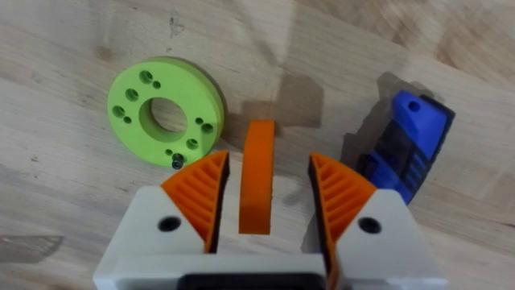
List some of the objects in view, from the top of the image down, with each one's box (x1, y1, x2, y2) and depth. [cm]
1. green plastic ring: [108, 57, 225, 167]; 22.3 cm
2. blue utility knife: [356, 90, 455, 205]; 21.8 cm
3. orange rectangular block: [239, 120, 275, 234]; 17.9 cm
4. small black screw: [171, 153, 184, 170]; 24.0 cm
5. small black screw: [158, 216, 181, 232]; 9.4 cm

